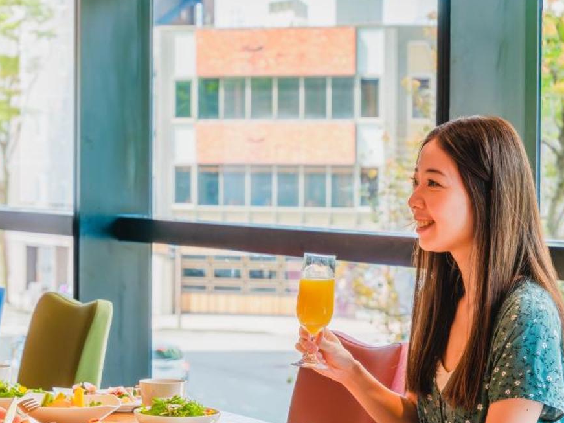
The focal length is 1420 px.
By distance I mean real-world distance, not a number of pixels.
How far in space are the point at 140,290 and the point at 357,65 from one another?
4.69 ft

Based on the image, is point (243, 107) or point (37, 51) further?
point (37, 51)

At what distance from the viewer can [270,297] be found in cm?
469

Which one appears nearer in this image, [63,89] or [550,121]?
[550,121]

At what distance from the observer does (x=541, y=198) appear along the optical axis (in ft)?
11.9

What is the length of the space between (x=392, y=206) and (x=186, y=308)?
1213mm

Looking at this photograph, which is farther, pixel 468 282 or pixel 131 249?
pixel 131 249

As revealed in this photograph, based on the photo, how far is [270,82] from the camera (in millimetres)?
4693

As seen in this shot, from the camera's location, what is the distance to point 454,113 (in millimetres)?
3547

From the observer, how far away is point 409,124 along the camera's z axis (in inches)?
162

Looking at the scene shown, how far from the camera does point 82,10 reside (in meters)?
5.12

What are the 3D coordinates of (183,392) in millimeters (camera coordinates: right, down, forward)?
(-196, 361, 2810)

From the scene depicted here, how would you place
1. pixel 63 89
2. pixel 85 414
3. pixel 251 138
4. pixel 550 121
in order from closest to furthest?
pixel 85 414
pixel 550 121
pixel 251 138
pixel 63 89

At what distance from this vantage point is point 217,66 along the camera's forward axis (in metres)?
4.92

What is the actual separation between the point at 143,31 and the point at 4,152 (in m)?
1.17

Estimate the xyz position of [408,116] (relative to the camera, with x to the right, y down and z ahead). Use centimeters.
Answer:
(36, -27, 411)

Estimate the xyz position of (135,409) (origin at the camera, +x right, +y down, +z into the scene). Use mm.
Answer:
(-299, 404, 2875)

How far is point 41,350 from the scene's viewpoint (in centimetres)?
400

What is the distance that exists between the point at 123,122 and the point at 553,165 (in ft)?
6.72

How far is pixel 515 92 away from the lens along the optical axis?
12.0 ft

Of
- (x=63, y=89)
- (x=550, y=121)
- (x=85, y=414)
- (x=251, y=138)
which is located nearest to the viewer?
(x=85, y=414)

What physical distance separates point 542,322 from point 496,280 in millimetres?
143

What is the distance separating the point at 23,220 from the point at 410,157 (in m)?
2.17
